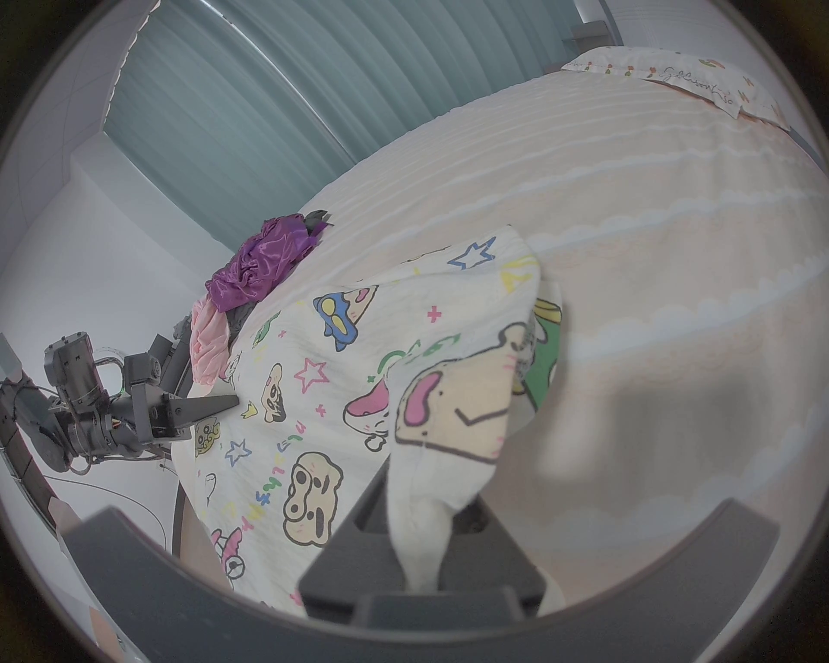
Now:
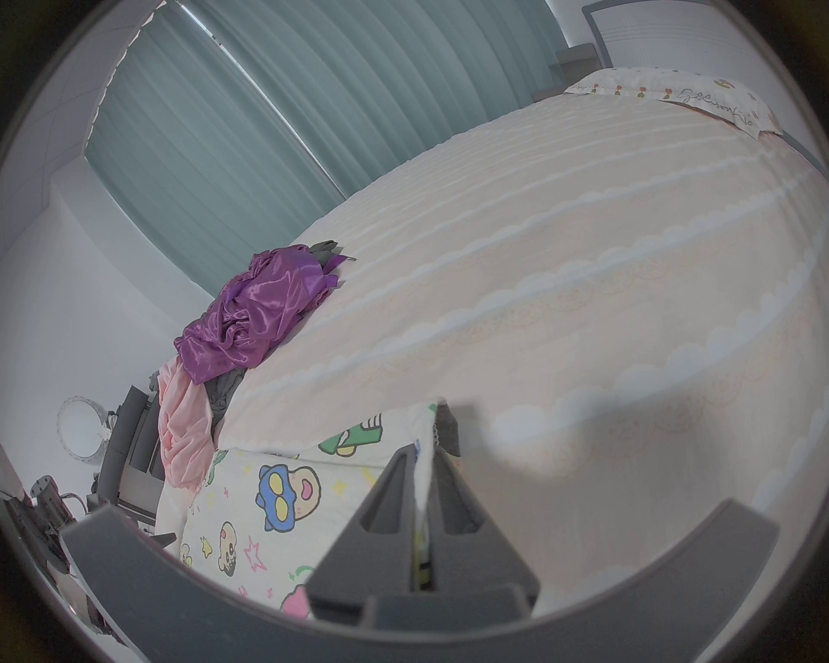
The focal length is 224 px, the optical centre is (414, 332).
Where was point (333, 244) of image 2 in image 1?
[323, 212]
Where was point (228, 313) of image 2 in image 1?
[244, 262]
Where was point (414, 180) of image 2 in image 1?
[397, 156]
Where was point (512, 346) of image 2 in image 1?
[361, 272]
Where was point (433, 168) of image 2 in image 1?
[414, 145]
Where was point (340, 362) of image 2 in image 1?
[303, 288]
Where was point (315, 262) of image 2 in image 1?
[303, 228]
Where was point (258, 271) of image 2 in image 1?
[266, 233]
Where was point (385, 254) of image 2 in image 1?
[347, 222]
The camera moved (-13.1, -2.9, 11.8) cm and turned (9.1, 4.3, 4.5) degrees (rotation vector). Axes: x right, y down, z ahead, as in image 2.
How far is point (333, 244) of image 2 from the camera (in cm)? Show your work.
Match in image 1: (323, 212)
Lens distortion: too large to triangulate
Depth by eye ≈ 40.7 cm
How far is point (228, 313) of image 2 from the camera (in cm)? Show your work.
Match in image 1: (244, 262)
Lens distortion: too large to triangulate
Depth by eye ≈ 26.9 cm
